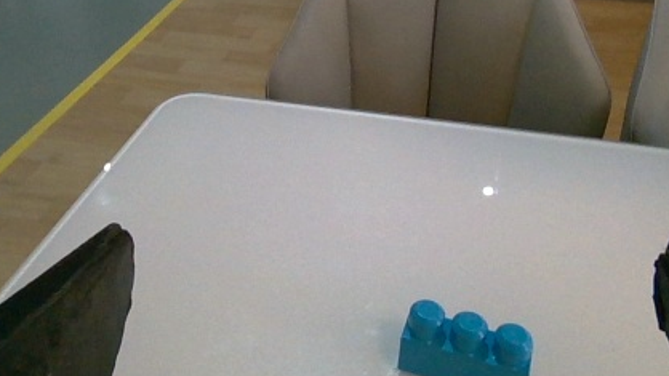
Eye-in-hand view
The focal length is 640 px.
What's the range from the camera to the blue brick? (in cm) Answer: The blue brick sits about 45.6 centimetres away.
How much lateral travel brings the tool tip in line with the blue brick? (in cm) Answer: Just about 7.4 centimetres to the right.
